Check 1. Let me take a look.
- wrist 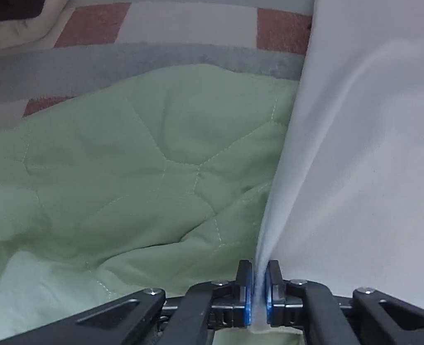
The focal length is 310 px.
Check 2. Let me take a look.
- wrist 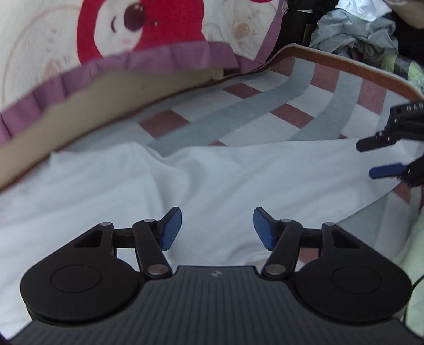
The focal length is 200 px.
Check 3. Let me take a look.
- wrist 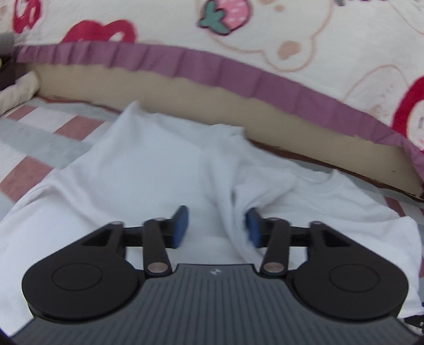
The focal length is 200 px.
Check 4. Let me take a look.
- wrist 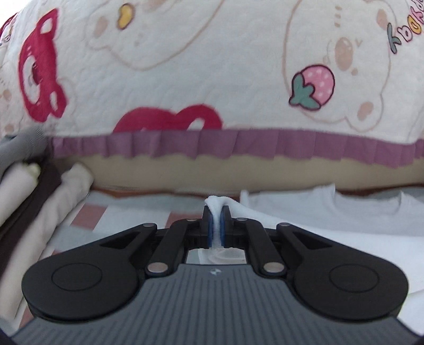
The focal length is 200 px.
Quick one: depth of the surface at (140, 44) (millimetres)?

232 millimetres

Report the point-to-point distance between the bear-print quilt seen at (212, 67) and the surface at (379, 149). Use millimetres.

299 millimetres

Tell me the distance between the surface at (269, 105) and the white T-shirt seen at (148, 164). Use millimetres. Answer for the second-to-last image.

197 millimetres

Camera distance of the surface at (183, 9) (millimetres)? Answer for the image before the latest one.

218 millimetres

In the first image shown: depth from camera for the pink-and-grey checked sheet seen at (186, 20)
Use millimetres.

303 millimetres

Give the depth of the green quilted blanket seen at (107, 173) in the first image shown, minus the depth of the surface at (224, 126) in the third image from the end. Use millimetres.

-151 millimetres

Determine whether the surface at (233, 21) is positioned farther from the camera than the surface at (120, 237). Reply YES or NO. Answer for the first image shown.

YES

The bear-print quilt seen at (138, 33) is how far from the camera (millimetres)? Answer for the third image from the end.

216 millimetres

